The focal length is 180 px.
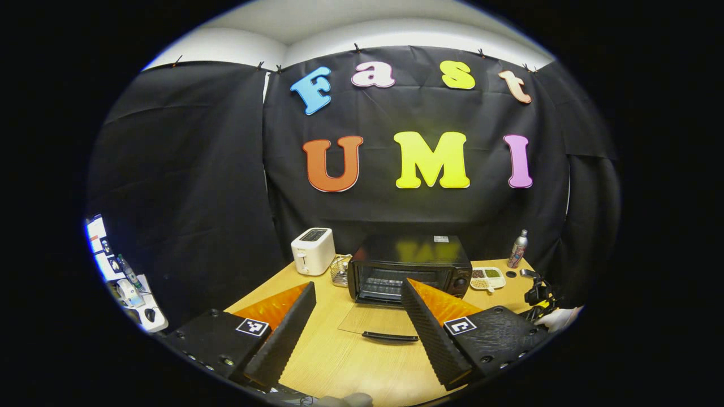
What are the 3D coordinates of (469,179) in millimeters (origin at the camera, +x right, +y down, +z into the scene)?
(469, -139, 672)

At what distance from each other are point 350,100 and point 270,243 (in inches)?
36.43

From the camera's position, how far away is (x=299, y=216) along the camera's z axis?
0.875 meters

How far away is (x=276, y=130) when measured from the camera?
0.784 metres

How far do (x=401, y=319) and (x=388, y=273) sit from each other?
7.60 inches

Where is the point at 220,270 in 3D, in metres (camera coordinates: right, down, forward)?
(-0.652, 0.329, 0.598)

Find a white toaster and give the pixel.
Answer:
(313, 250)

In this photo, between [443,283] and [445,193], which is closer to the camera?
[443,283]

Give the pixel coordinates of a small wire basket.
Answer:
(340,269)

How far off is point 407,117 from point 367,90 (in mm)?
254

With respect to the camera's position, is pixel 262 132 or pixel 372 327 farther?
pixel 262 132

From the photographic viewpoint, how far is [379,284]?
20.16 inches

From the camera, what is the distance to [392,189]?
76.2 centimetres

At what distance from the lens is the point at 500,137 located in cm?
59.4

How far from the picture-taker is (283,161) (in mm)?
816

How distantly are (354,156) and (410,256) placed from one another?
1.825 feet

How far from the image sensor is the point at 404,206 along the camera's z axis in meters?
0.755

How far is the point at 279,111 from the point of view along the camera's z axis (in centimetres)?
77.7

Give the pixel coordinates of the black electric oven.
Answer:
(410, 263)

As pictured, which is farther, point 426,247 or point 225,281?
point 225,281
